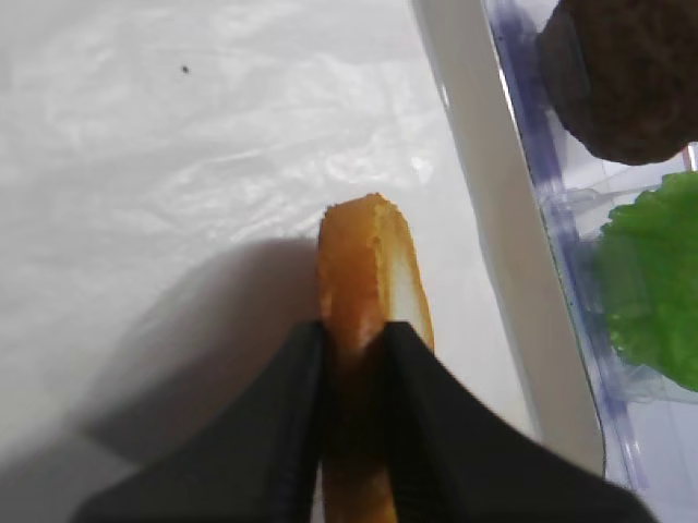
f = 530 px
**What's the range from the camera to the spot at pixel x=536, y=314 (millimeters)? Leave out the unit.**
232

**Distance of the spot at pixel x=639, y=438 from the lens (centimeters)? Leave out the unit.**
29.1

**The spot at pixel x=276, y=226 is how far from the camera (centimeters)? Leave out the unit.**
17.7

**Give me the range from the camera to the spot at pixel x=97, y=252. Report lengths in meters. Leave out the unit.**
0.145

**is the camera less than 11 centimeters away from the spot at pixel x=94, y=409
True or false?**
false

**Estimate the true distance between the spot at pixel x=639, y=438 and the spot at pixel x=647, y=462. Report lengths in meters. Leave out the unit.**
0.015

